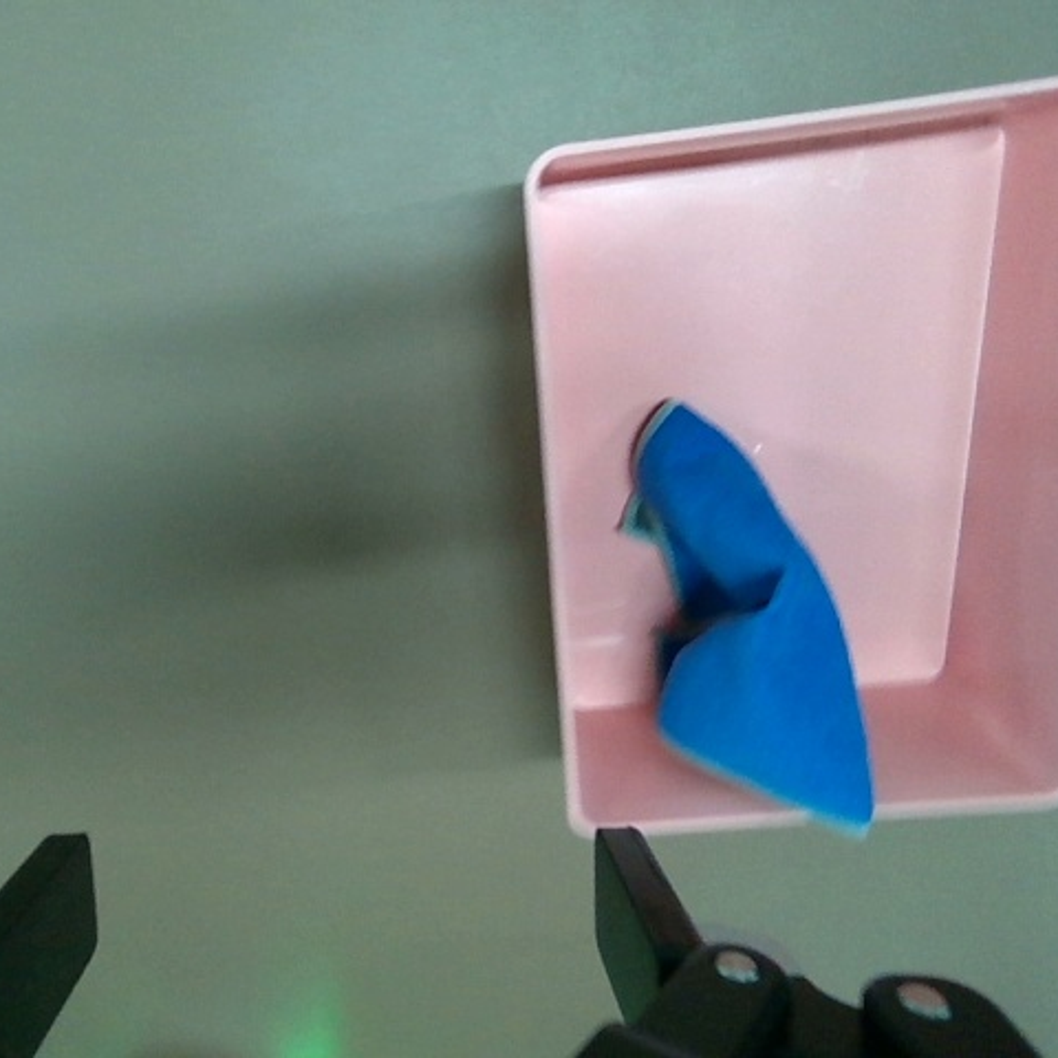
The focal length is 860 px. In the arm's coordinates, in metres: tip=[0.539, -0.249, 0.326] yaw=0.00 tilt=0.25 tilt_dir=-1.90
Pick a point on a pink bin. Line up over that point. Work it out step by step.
Pink bin: pixel (774, 265)
Spot straight below the gripper: (425, 438)
Offset right in the picture: about 0.175 m
Offset up in the picture: about 0.090 m
Picture right, in the arm's axes = (cos(yaw), sin(yaw)) = (cos(0.00), sin(0.00)) = (1.000, 0.000)
Picture up, in the arm's axes = (-sin(yaw), cos(yaw)) = (0.000, 1.000)
Move = offset right * picture right + offset up * picture up = 0.175 * (1.000, 0.000) + 0.090 * (0.000, 1.000) = (0.175, 0.090) m
Goal = tip + move = (0.539, -0.249) + (0.175, 0.090) = (0.714, -0.159) m
Distance to move = sqrt(0.175^2 + 0.090^2) = 0.197 m
Lined up before moving (within 0.02 m)? 0.197 >= 0.02, so no
